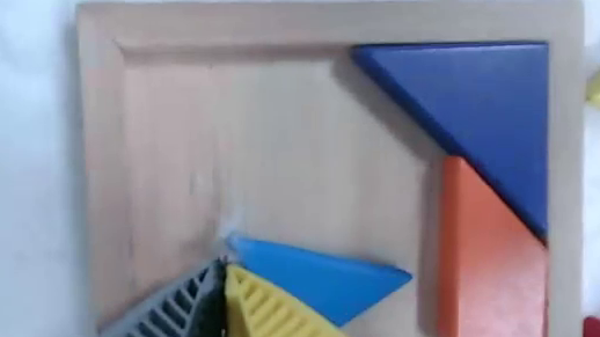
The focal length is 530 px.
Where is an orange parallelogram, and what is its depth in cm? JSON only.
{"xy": [492, 313], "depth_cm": 12.0}
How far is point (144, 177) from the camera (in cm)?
11.6
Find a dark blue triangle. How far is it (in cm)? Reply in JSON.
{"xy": [475, 104], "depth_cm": 11.3}
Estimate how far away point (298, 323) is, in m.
0.103
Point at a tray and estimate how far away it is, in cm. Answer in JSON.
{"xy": [99, 162], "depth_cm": 11.3}
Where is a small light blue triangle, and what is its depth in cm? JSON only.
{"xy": [330, 280], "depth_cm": 12.3}
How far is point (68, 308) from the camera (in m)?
0.121
